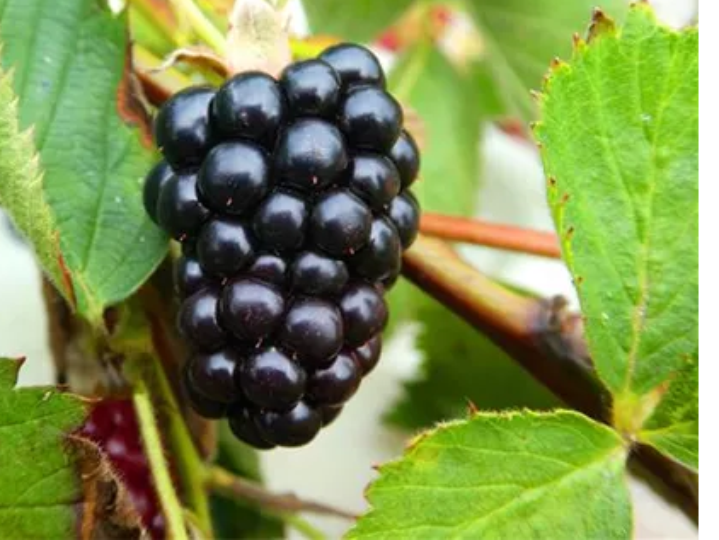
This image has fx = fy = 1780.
Query: Please, the length of the blackberry seen at (283,237)?
a) 16 mm
b) 9 mm
c) 30 mm
Result: c)
Query: Would you mind estimating how wide the blackberry seen at (283,237) is?
a) 31 mm
b) 20 mm
Result: b)
Query: Need to know the nearer one: the blackberry seen at (283,237) or the reddish-brown stem seen at (535,344).
a) the reddish-brown stem
b) the blackberry
Result: b)
